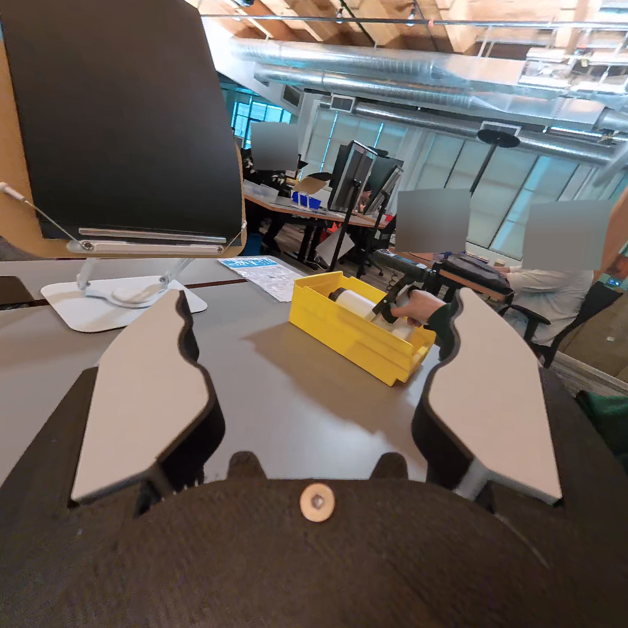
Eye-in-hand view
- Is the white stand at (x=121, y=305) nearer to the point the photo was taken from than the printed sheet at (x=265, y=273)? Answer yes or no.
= Yes
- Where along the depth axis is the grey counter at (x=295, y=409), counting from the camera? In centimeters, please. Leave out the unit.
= 42
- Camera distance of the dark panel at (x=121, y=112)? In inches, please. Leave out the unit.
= 16
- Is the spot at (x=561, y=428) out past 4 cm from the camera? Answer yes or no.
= Yes
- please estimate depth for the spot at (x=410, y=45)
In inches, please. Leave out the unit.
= 179
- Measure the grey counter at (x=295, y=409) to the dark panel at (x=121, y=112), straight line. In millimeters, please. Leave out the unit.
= 481
